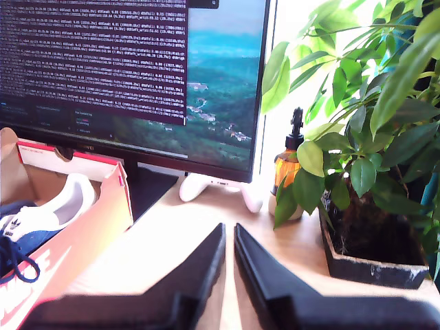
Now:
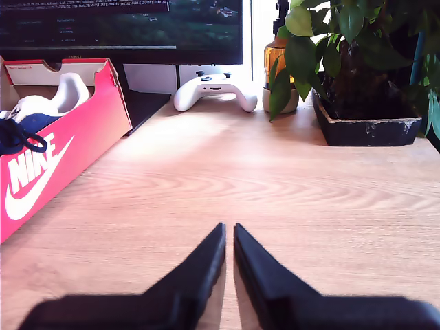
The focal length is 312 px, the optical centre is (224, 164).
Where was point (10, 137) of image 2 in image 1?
[4, 262]
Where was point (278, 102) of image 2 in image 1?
[284, 213]
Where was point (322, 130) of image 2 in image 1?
[326, 256]
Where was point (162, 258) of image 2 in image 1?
out of view
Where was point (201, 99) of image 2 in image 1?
[207, 187]
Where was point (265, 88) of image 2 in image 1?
[272, 193]
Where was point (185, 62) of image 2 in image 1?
[195, 170]
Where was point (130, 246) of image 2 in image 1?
out of view
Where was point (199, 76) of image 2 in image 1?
hidden
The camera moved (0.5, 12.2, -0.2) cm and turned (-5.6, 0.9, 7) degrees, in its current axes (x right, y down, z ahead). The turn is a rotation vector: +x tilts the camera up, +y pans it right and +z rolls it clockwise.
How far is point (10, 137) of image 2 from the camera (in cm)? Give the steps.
Match in image 1: (4, 262)
Lens distortion: small
Without the rotation = (4, 262) rotated by (5.6, -0.9, -7) degrees = (15, 256)
Shift in y = 256 - 137 = 119 px
Pixels from centre = 256 - 164 = 92 px
Depth = (focal length × move down - pixels from centre × move ahead) / shift = (312 × 12.2 - 92 × (-0.2)) / 119 = (3806.4 - (-18.4)) / 119 = 3824.8 / 119 = 32.1 cm
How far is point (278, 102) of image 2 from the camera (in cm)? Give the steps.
Match in image 1: (284, 213)
Lens distortion: small
Without the rotation = (284, 213) rotated by (5.6, -0.9, -7) degrees = (282, 175)
Shift in y = 175 - 102 = 73 px
Pixels from centre = 175 - 164 = 11 px
Depth = (focal length × move down - pixels from centre × move ahead) / shift = (312 × 12.2 - 11 × (-0.2)) / 73 = (3806.4 - (-2.2)) / 73 = 3808.6 / 73 = 52.2 cm
